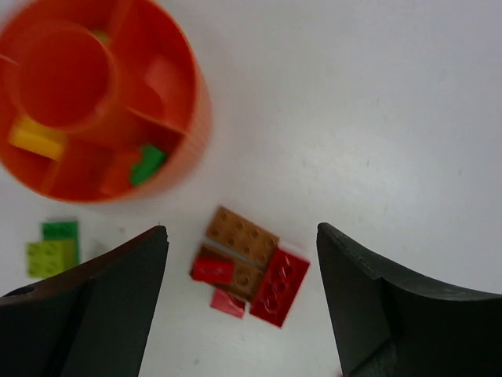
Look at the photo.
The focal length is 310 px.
- To bring the green lego at column 154, row 157 to the middle of the view, should the viewport pan right or left?
A. right
B. left
- B
- If the small red lego at column 283, row 278 had been mistakenly moved to exactly where the lime-on-green lego at column 49, row 258 is, which way would it need to go back in the image, right or left?
A. left
B. right
- B
- Plotting raw top-origin pixel (x, y) centers on a standard y-up chart, which point sits nearer the chart's bottom, the small red lego at column 283, row 278 or the green lego at column 154, row 157?
A. the small red lego
B. the green lego
- B
- To swap the green lego at column 154, row 157 and the small red lego at column 283, row 278, which way should someone at the camera slide the green lego at column 154, row 157, right or left?
A. left
B. right
- B
